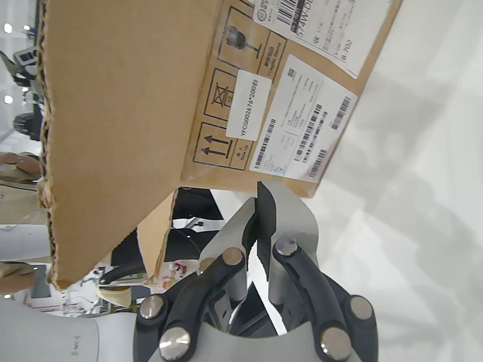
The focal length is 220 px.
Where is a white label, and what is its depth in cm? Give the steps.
Position in the image: (310, 108)
Edge pixels: (287, 177), (323, 75)
Span in the image = sqrt((323 - 287)^2 + (177 - 75)^2) = 108 px
True span: about 10.2 cm
Distance = focal length * true span / span in the image = 220 * 10.2 / 108 = 20.8 cm
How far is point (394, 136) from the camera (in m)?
0.190
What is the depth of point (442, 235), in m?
0.156
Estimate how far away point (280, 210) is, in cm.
9.4
